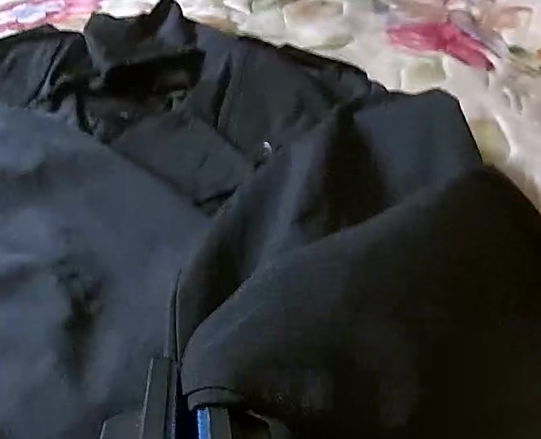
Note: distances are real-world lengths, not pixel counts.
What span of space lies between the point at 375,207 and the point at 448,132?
0.206 feet

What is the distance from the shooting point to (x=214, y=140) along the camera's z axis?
0.997ft

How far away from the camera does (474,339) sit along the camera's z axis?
0.136m

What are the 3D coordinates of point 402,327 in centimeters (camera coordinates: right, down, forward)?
(3.6, 2.8, 12.7)

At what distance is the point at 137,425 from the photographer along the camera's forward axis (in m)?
0.085

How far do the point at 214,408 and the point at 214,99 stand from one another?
0.897 feet

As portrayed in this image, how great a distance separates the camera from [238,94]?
0.340 metres

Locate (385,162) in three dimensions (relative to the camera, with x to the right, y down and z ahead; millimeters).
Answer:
(54, -27, 227)

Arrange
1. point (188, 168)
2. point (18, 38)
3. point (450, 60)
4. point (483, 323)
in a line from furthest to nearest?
point (450, 60) → point (18, 38) → point (188, 168) → point (483, 323)

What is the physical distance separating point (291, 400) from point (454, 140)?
16.8 centimetres

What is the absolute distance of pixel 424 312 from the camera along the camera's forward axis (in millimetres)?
132

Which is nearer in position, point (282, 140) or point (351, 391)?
point (351, 391)

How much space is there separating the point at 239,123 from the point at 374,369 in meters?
0.229

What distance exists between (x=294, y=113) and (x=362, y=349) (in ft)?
0.748

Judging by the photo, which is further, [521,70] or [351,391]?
[521,70]

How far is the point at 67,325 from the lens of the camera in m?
0.182

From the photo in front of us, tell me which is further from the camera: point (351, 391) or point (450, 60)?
point (450, 60)

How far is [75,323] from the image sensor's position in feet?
0.602

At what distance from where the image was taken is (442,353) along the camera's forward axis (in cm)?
12.9

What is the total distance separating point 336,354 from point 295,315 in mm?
14

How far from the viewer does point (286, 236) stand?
18.3 centimetres

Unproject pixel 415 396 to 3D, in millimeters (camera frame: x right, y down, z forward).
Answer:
(39, 45, 120)

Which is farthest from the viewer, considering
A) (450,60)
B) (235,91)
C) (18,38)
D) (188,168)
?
(450,60)
